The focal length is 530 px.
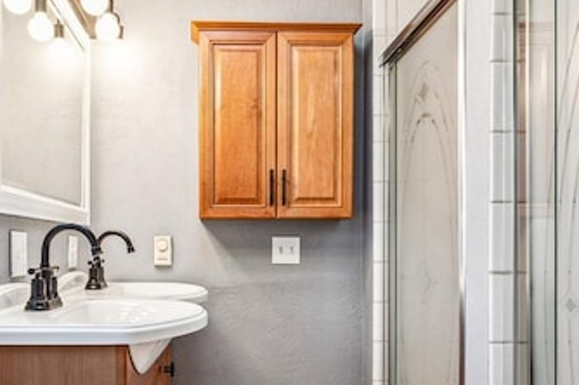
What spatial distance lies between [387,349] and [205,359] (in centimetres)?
76

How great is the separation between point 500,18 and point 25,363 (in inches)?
47.0

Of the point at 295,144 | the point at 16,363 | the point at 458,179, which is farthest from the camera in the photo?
the point at 295,144

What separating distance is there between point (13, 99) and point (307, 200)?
115 cm

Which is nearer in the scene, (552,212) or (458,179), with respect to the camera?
(552,212)

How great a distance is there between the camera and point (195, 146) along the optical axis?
231 cm

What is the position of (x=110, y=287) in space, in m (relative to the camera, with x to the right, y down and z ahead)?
(-0.72, 0.38, 2.02)

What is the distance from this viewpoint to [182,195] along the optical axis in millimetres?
2271

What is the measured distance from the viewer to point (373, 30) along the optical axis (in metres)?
2.29

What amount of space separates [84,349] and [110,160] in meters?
1.36

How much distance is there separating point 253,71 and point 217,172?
16.7 inches

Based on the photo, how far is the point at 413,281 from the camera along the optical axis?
193 centimetres

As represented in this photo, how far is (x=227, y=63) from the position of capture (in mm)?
2165

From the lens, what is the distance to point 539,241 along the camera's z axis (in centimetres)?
107

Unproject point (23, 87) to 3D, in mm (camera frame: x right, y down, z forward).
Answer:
(-763, -299, 1476)

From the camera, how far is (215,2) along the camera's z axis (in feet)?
7.80

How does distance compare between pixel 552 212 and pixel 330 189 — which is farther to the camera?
pixel 330 189

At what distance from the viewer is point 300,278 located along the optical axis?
7.52ft

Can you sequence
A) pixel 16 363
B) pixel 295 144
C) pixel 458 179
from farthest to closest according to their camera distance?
pixel 295 144 → pixel 458 179 → pixel 16 363

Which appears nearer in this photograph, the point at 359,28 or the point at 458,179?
the point at 458,179

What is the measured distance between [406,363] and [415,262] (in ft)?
1.24

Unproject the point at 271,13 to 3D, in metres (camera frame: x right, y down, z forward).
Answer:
(-0.09, -0.77, 2.41)

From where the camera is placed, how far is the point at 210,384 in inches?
86.1
